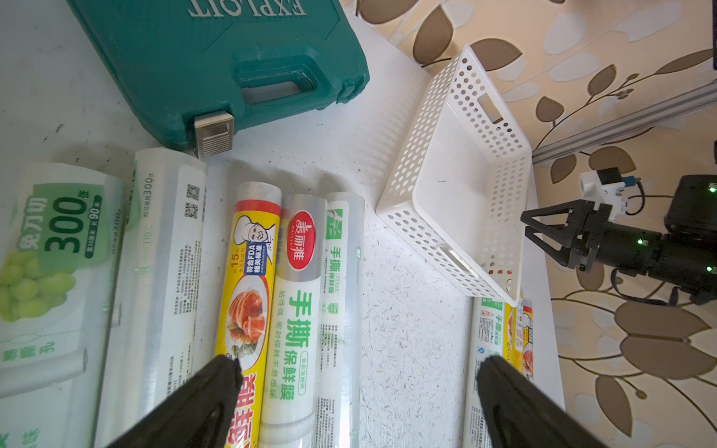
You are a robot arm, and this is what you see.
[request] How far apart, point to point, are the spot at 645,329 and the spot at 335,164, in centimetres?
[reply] 78.2 cm.
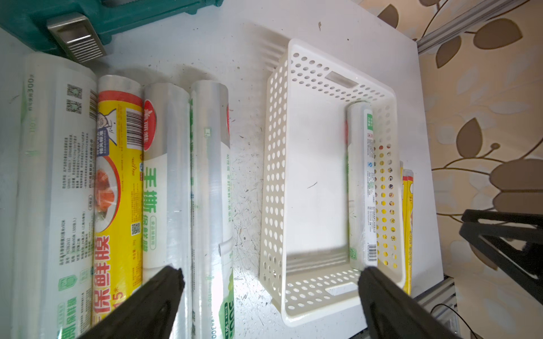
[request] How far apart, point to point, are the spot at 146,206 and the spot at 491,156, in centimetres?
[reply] 83.0 cm.
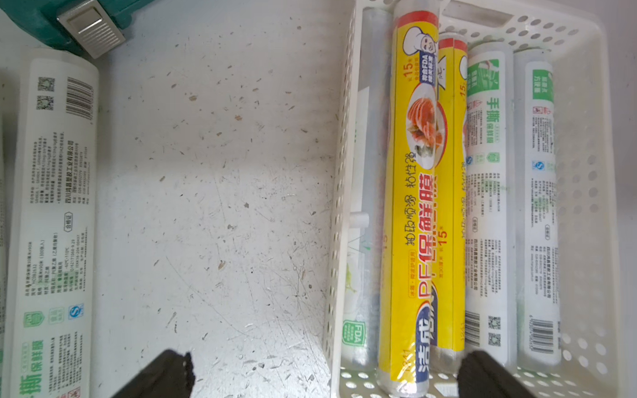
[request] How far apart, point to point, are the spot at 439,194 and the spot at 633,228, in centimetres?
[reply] 28.4 cm.
